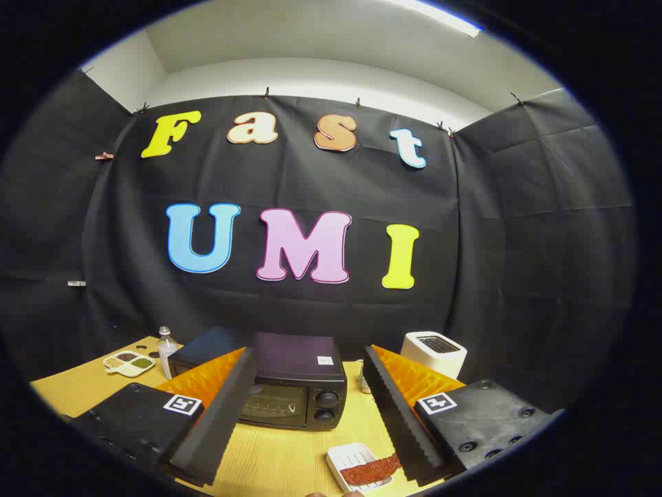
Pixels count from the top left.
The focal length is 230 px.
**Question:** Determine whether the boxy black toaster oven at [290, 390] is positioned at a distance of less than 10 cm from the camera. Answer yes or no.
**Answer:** No

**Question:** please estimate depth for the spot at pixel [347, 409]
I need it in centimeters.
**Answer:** 41.5 cm

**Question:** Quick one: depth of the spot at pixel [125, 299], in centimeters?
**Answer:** 65.0 cm

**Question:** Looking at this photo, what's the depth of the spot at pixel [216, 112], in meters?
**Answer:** 0.849 m

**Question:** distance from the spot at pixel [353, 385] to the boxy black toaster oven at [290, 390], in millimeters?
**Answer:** 325 mm

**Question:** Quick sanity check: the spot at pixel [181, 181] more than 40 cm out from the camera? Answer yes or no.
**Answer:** Yes

